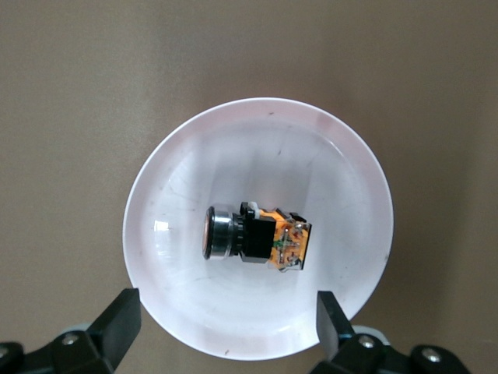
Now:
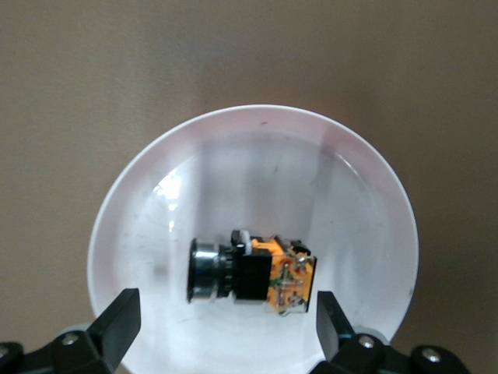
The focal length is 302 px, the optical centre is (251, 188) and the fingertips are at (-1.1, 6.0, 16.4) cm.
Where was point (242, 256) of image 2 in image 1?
[252, 220]
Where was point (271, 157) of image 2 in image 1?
[276, 142]
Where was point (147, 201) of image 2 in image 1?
[170, 176]
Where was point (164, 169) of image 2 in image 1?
[185, 150]
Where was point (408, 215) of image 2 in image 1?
[386, 195]
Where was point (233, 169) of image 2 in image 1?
[244, 151]
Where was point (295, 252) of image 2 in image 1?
[294, 220]
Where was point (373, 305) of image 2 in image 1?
[356, 270]
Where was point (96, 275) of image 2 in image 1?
[128, 238]
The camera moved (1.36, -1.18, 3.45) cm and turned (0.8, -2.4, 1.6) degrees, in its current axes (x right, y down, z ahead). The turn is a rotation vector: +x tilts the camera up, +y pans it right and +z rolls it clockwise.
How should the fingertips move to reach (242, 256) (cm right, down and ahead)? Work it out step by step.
In image 1: (252, 220)
Lens distortion: small
Corrected for the turn = (252, 220) rotated by (-0.8, 2.4, -1.6) degrees = (266, 224)
Parallax in y = 224 - 256 = -32 px
Pixels from centre = 224 - 188 = 36 px
Depth = (focal length * move down - pixels from centre * move ahead) / parallax = (302 * (-1.18) - 36 * 3.45) / (-32) = (-356.36 - 124.2) / (-32) = -480.56 / (-32) = 15.0 cm
Right of the camera = (x - centre x) * depth / focal length = (242 - 251) * 15.0 / 302 = -0.4 cm
Down from the camera = (y - centre y) * depth / focal length = (256 - 188) * 15.0 / 302 = 3.4 cm
Offset = (right, down, depth) - fingertips = (-0.4, 3.4, 15.0) - (-1.1, 6.0, 16.4) = (0.7, -2.6, -1.4) cm
Is that point where the fingertips would close? no
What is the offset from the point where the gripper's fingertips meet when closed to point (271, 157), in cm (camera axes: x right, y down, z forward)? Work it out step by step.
In image 1: (276, 142)
Lens distortion: small
Corrected for the turn = (276, 142) rotated by (-0.8, 2.4, -1.6) degrees = (287, 145)
Parallax in x = 287 - 271 = 16 px
Pixels from centre = 287 - 251 = 36 px
Depth = (focal length * move right - pixels from centre * move ahead) / parallax = (302 * 1.36 - 36 * 3.45) / 16 = (410.72 - 124.2) / 16 = 286.52 / 16 = 17.9 cm
Right of the camera = (x - centre x) * depth / focal length = (271 - 251) * 17.9 / 302 = 1.2 cm
Down from the camera = (y - centre y) * depth / focal length = (157 - 188) * 17.9 / 302 = -1.8 cm
Offset = (right, down, depth) - fingertips = (1.2, -1.8, 17.9) - (-1.1, 6.0, 16.4) = (2.3, -7.8, 1.5) cm
Is that point where the fingertips would close? no
